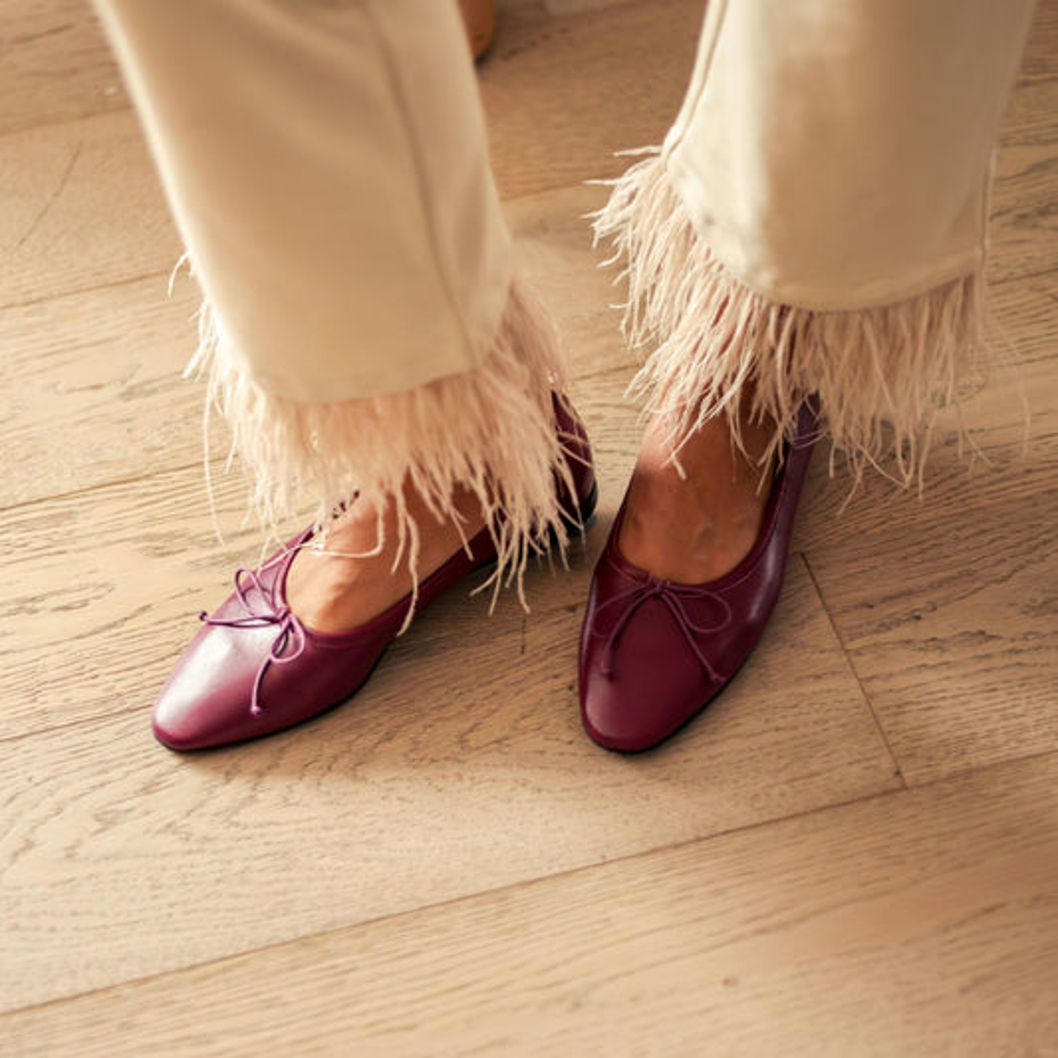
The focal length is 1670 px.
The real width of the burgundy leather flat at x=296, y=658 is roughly 7.2 cm.
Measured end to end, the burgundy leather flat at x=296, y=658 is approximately 23.4 cm.
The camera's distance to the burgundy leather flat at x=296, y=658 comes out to 75.8 cm.
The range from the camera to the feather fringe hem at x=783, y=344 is 69.6 cm.
